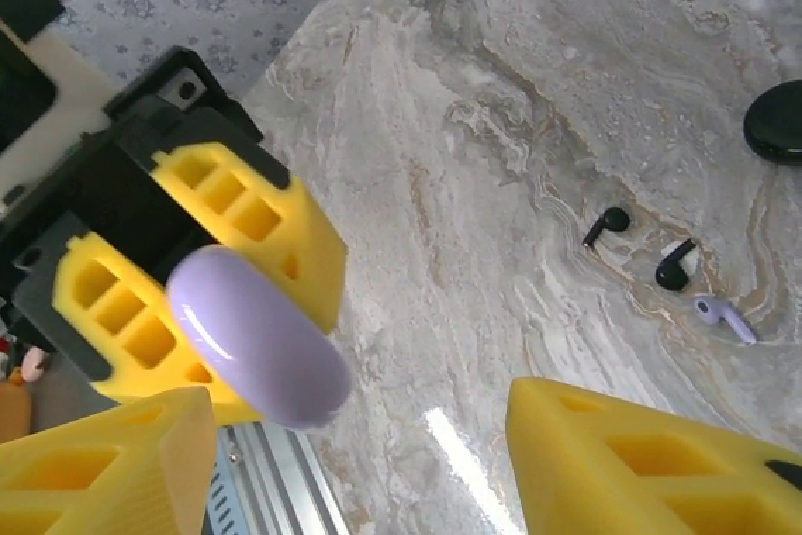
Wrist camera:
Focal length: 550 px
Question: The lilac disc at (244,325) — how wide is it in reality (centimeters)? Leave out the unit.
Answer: 2.1

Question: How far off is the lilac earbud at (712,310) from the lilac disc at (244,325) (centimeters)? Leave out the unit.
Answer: 27.8

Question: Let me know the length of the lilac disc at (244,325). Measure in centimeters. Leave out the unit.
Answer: 4.8

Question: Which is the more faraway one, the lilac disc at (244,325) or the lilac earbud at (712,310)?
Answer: lilac earbud

